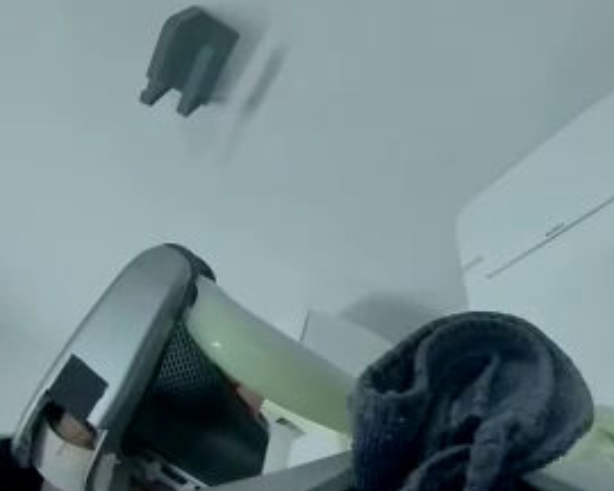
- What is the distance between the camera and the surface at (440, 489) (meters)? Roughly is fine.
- That's 0.07 m.
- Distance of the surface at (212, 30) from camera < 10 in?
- no
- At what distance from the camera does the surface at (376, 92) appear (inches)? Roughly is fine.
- Looks like 24 in.
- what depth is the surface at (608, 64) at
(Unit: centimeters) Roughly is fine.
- That's 42 cm.
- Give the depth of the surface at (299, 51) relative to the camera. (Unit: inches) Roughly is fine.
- Maybe 24 in.
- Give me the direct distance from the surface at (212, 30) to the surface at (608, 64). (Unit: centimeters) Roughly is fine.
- Straight line: 71 cm.
